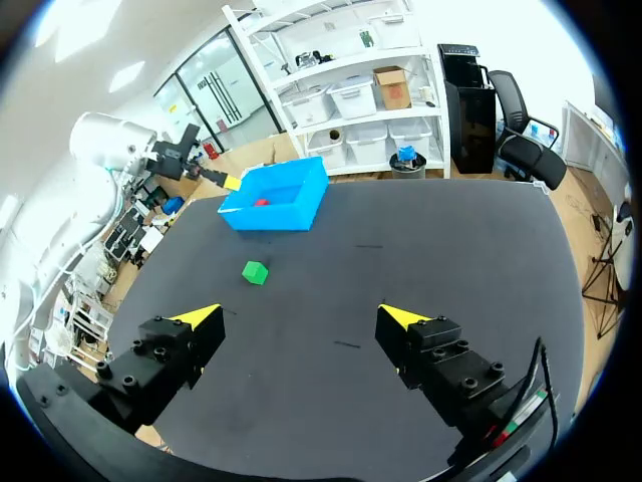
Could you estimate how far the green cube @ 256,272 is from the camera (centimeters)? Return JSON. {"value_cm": 35.5}
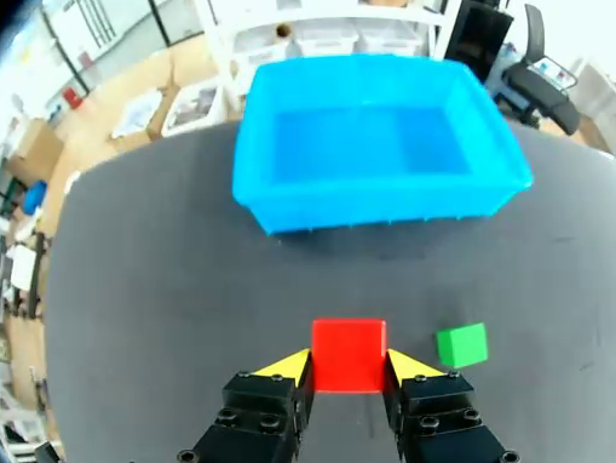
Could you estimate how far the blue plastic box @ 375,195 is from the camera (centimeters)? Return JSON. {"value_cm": 17.2}
